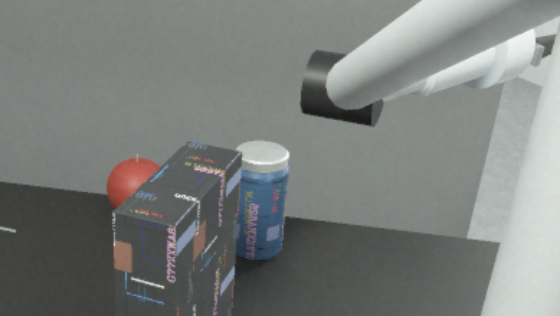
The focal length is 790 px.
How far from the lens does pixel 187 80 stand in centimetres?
132.2

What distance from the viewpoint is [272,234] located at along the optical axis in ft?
3.19

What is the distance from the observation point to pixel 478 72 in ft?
2.40

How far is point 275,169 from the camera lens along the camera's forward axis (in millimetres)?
935

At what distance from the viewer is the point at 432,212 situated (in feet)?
4.53

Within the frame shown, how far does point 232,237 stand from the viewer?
2.587ft

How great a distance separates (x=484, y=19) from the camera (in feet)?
1.29

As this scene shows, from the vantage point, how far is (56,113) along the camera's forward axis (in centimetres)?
137.1
